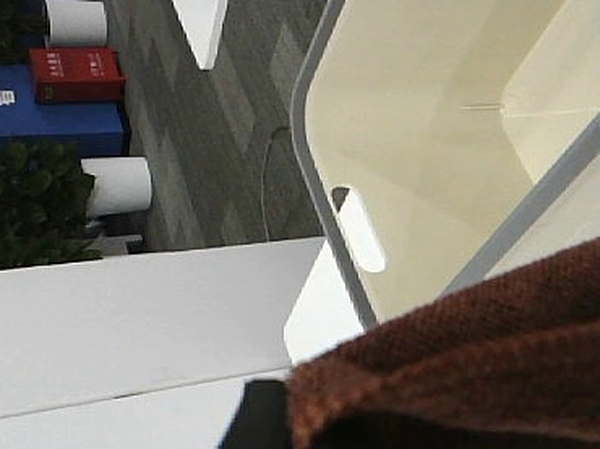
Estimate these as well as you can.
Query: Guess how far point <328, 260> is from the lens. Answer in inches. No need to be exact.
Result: 45
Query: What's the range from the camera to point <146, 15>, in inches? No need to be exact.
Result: 180
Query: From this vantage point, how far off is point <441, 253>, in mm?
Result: 675
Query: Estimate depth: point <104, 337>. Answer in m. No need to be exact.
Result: 1.33
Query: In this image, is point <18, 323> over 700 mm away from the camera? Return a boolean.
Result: True
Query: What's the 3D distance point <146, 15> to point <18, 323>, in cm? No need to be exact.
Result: 356
